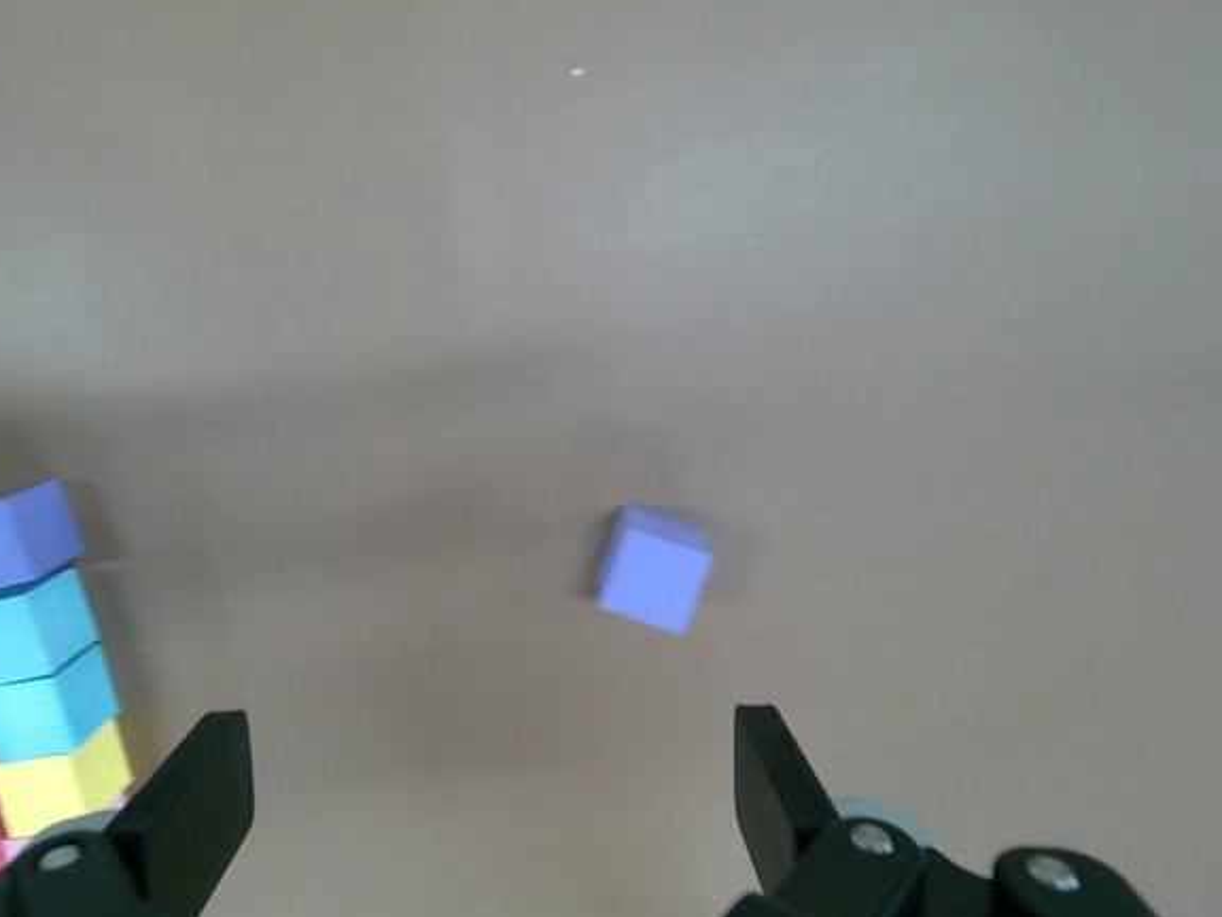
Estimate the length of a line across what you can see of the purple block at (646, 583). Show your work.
Actual size ≈ 8.1 cm
Endpoints: (634, 621), (669, 514)
Size in the image = √((669 - 634)² + (621 - 514)²) = 113 px
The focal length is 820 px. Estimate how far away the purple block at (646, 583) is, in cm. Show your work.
Depth = focal length · actual size / size in the image = 820 · 8.1 / 113 = 58.8 cm
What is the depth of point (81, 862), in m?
0.102
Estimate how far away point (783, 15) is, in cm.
53.9
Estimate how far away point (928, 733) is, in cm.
62.8
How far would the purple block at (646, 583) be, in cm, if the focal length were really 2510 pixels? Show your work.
Depth = focal length · actual size / size in the image = 2510 · 8.1 / 113 = 179.9 cm
